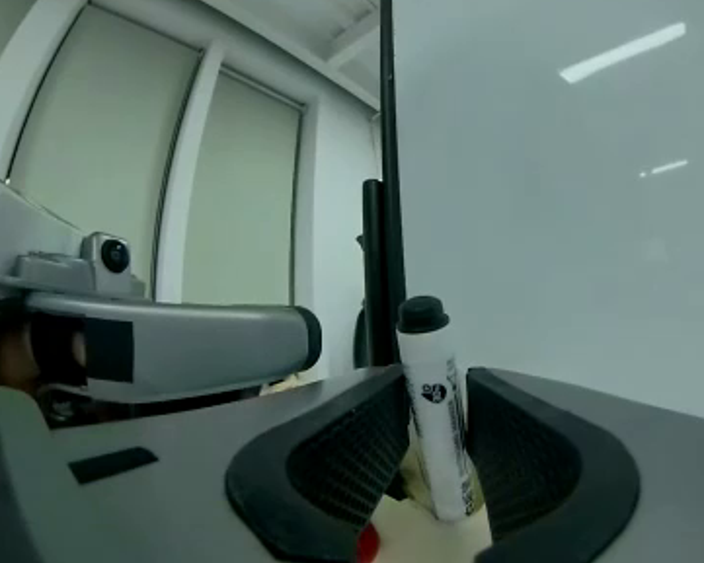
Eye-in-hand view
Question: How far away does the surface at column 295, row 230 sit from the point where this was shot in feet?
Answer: 6.8 ft.

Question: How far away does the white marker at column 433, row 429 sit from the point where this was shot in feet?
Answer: 0.3 ft.

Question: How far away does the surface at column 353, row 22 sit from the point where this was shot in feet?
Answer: 5.1 ft.

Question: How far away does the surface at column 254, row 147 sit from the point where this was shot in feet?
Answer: 6.2 ft.

